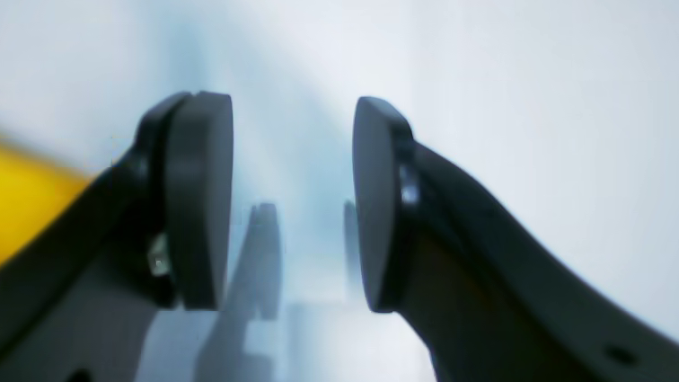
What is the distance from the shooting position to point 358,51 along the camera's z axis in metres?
0.228

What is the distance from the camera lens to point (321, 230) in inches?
8.88

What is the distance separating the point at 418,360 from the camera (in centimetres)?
22.6

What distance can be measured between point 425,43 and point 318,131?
0.063m

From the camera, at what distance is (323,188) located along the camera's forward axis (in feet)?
0.741

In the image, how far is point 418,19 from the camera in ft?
0.754

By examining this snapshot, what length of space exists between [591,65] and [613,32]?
18 millimetres

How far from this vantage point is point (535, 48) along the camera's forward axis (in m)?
0.232

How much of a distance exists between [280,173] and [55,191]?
0.342 ft

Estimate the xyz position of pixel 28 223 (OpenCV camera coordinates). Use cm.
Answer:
(-14.0, 1.5, 20.8)

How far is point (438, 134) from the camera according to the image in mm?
226

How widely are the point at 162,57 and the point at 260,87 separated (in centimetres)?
4.9

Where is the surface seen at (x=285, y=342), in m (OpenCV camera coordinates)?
(-0.025, 0.068, 0.224)

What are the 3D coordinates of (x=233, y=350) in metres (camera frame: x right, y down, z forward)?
(-0.049, 0.073, 0.223)

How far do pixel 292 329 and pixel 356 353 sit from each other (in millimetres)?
30

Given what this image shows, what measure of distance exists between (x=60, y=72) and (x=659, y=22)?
0.913 ft

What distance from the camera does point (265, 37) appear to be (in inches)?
8.94

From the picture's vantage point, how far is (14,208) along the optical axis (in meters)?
0.209
